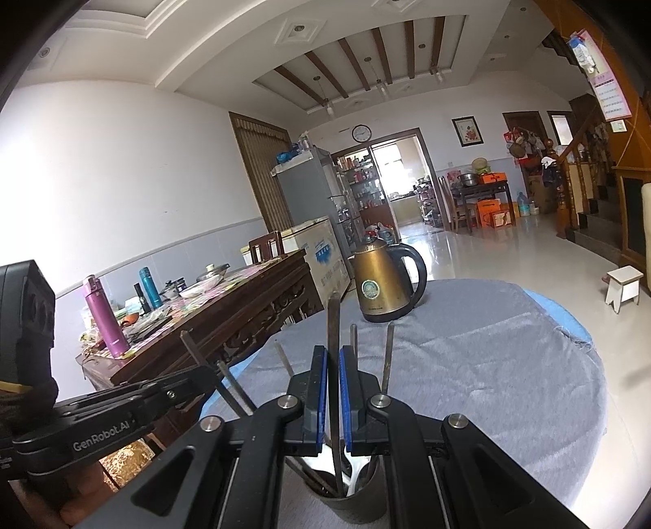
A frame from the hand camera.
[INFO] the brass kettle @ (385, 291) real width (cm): 19.2
